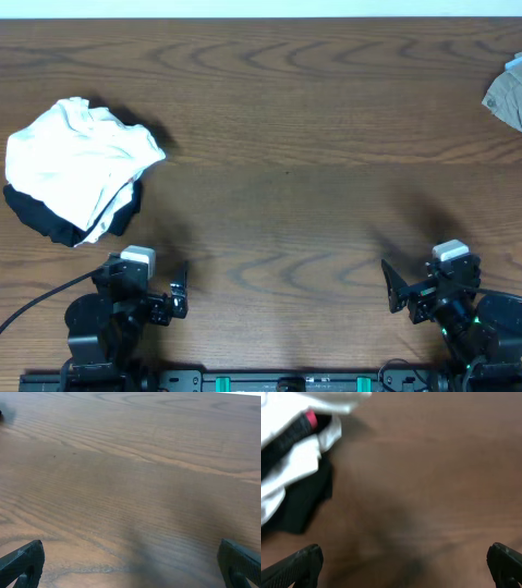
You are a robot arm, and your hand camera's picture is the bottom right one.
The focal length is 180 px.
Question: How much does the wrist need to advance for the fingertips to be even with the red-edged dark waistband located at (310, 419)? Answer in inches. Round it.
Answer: Roughly 4 inches.

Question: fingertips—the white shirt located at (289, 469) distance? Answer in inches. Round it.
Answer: Roughly 6 inches.

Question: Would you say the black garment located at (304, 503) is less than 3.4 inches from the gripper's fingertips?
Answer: No.

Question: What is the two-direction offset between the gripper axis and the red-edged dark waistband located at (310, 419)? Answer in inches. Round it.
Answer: 3 inches to the left, then 2 inches up.

